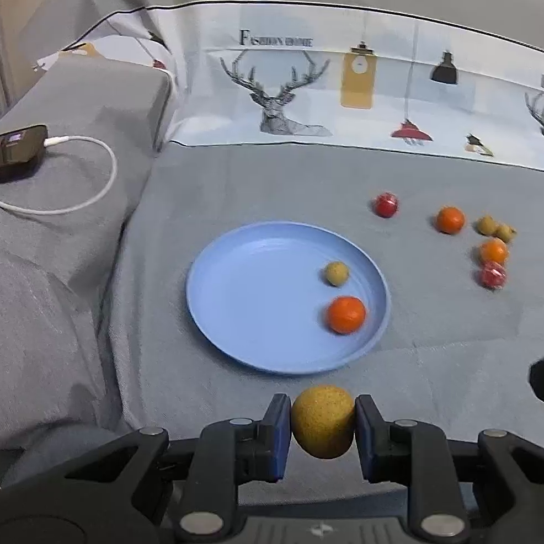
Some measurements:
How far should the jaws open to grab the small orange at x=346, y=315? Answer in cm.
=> 3.9 cm
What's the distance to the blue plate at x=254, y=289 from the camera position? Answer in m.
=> 0.414 m
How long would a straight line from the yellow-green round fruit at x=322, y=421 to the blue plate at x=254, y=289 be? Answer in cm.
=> 30.0 cm
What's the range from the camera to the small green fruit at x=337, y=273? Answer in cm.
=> 42.7 cm
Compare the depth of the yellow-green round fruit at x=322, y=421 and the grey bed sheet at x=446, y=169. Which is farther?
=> The grey bed sheet
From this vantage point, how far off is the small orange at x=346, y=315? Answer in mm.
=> 386 mm
